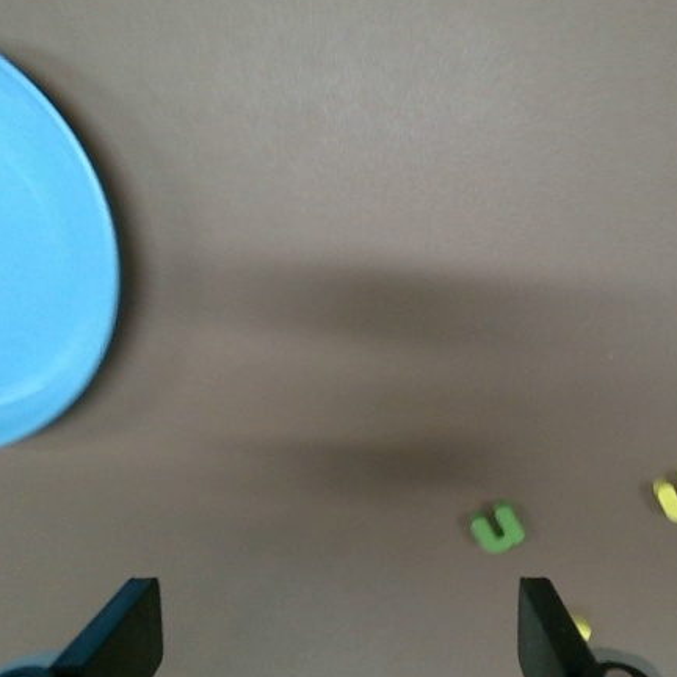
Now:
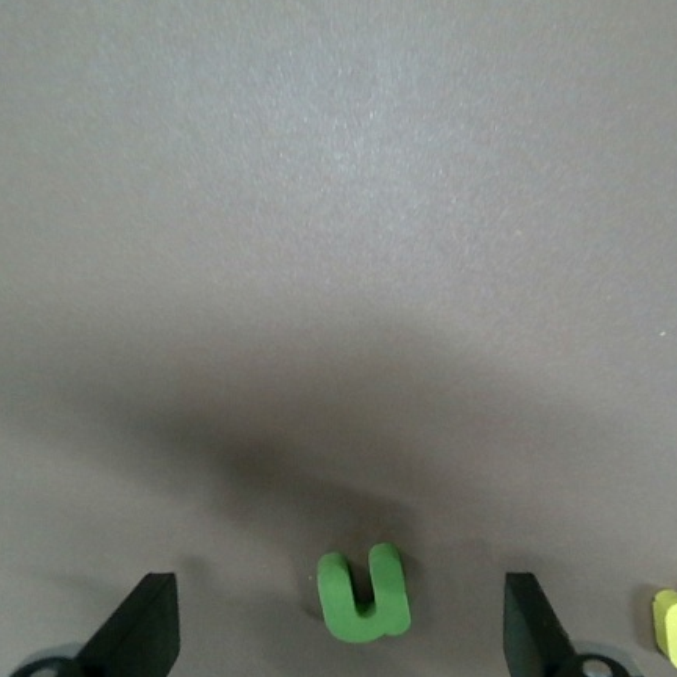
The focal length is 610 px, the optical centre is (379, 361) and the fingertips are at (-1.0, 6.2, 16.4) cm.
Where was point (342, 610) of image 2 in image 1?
[487, 538]
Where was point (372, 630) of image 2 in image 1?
[505, 544]
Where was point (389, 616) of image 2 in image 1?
[512, 535]
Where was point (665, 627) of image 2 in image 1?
[660, 500]
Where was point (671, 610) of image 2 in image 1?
[661, 491]
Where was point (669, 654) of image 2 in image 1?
[666, 513]
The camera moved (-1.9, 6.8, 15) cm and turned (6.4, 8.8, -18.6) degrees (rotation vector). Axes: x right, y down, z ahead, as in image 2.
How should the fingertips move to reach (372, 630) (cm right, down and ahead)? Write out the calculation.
Match in image 1: (505, 544)
Lens distortion: small, but there's too little parallax to triangulate reliably
Depth by eye ~ 16.5 cm
Right of the camera = (x - centre x) * depth / focal length = (372 - 379) * 16.5 / 610 = -0.2 cm
Down from the camera = (y - centre y) * depth / focal length = (630 - 361) * 16.5 / 610 = 7.3 cm
Offset = (right, down, depth) - fingertips = (-0.2, 7.3, 16.5) - (-1.0, 6.2, 16.4) = (0.8, 1.1, 0.1) cm
Is that point where the fingertips would close? maybe
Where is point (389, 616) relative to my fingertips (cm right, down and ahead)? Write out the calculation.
Match in image 1: (512, 535)
Lens distortion: small
Corrected for the turn = (512, 535) rotated by (-6.4, -8.8, 18.6) degrees = (347, 627)
Disparity in x = 347 - 389 = -42 px
Pixels from centre = 347 - 379 = -32 px
Depth = (focal length * move right - pixels from centre * move ahead) / disparity = (610 * (-1.9) - (-32) * 15) / (-42) = (-1159 - (-480)) / (-42) = -679 / (-42) = 16.2 cm
Right of the camera = (x - centre x) * depth / focal length = (389 - 379) * 16.2 / 610 = 0.3 cm
Down from the camera = (y - centre y) * depth / focal length = (616 - 361) * 16.2 / 610 = 6.8 cm
Offset = (right, down, depth) - fingertips = (0.3, 6.8, 16.2) - (-1.0, 6.2, 16.4) = (1.3, 0.6, -0.2) cm
Is that point where the fingertips would close? yes
